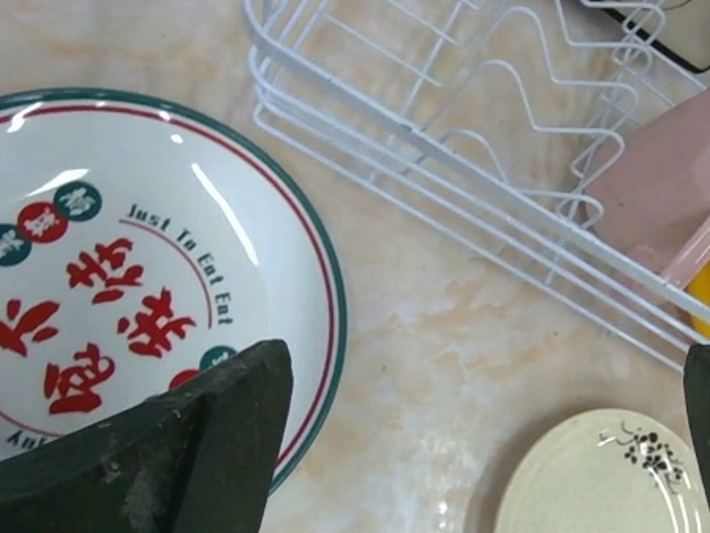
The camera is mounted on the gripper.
The surface at (579, 252) sits 399 millimetres from the camera.
In camera coordinates, the surface at (196, 274) has a depth of 331 millimetres.
The distance between the lens and the surface at (494, 361) is 367 millimetres.
